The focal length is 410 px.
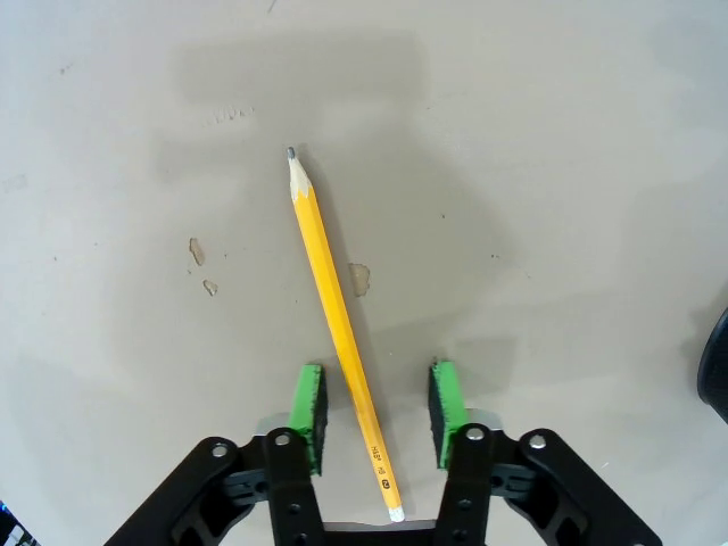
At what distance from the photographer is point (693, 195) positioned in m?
0.126

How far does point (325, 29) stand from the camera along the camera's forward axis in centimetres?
11.1

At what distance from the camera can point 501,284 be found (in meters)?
0.141

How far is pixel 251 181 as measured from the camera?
0.128 m

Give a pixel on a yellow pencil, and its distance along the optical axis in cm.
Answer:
(336, 308), 13.9 cm

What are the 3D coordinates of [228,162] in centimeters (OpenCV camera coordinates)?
(-4.4, -3.8, 12.6)

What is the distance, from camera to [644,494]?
0.626 ft

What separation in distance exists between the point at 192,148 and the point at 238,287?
0.167 feet

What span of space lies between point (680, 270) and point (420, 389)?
12.2 cm

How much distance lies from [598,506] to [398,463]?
0.112m

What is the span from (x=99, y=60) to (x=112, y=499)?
23.8cm

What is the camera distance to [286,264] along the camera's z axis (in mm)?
139

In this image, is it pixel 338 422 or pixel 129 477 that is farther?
pixel 129 477

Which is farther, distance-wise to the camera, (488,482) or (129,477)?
(129,477)

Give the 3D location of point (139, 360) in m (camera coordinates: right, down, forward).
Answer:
(-0.095, 0.034, 0.155)

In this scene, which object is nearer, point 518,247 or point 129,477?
point 518,247

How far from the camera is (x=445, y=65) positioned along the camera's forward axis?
0.114m

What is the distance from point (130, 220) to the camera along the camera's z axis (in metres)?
0.133
